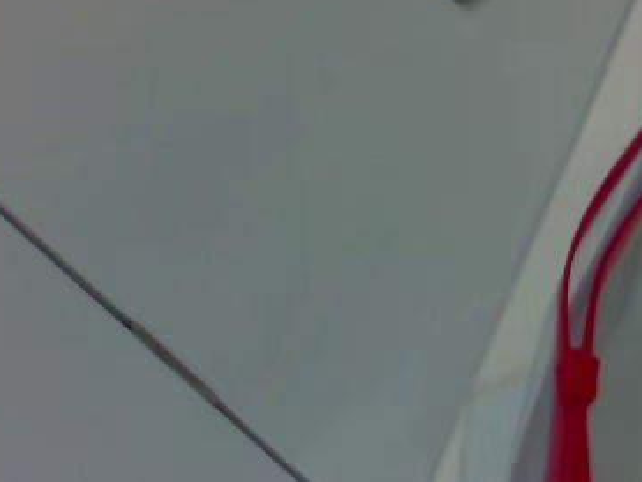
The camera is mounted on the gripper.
> Who's farther from the camera here, the slider near <574, 376> or pixel <207, 355>?
slider near <574, 376>
> Find the depth of the zipper near <574, 424>. [millimeters] Just the number.
452
> Tell me the distance between the camera and pixel <189, 71>. [millimeters] Just the number.
416
> Tell me the distance between the camera and pixel <224, 32>. [millimeters] Just the number.
430
> how far away is pixel <422, 196> from the camera in this shot
[millimeters] Just the number.
500
